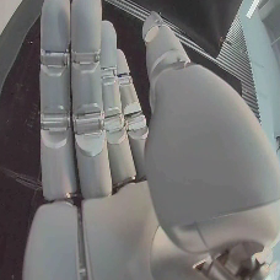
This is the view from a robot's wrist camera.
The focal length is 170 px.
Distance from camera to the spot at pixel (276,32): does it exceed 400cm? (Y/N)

N.

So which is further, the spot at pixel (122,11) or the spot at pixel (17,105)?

Of the spot at pixel (122,11) and the spot at pixel (17,105), the one with the larger depth is the spot at pixel (122,11).

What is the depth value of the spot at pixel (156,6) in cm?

Measured from the camera, the spot at pixel (156,6) is 91.9cm away.

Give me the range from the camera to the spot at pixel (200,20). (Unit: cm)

From the viewpoint of this photo, the spot at pixel (200,20) is 96.6cm away.

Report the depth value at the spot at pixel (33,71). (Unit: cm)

Seen from the camera, the spot at pixel (33,71) lies at a depth of 73.0cm.

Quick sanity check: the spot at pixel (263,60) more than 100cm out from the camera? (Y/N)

Y.

